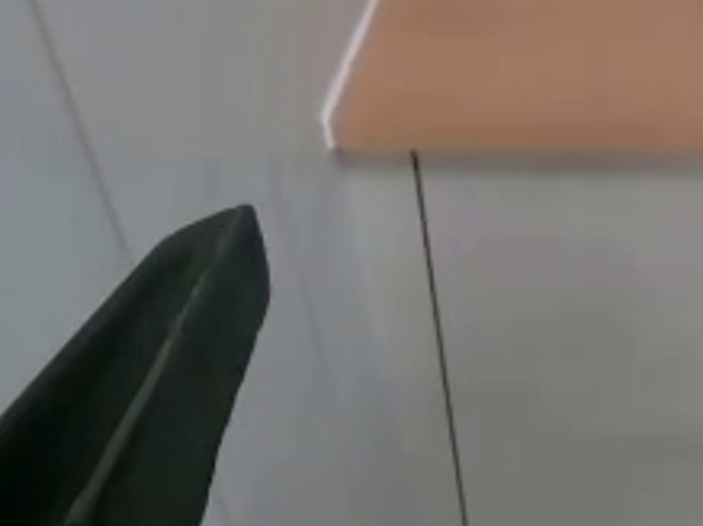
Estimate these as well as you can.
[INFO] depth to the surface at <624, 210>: 457 mm
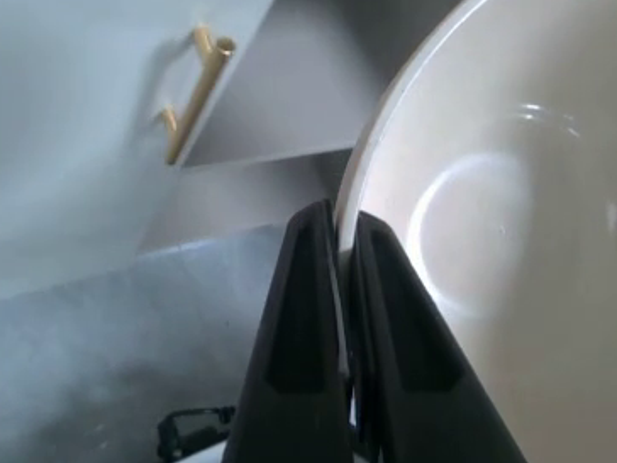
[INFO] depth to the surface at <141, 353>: 882 mm
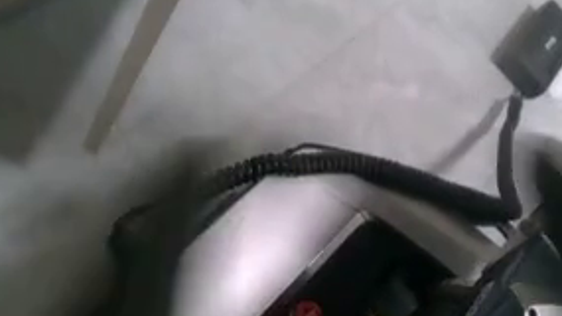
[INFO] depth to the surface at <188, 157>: 810 mm
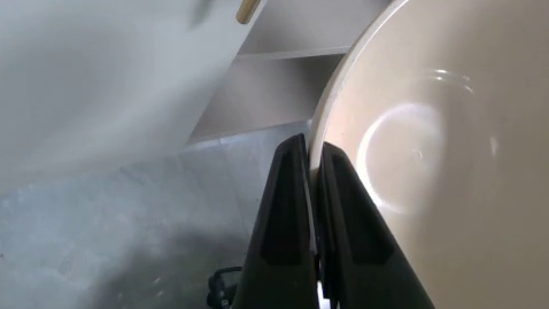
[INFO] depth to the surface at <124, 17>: 282 mm
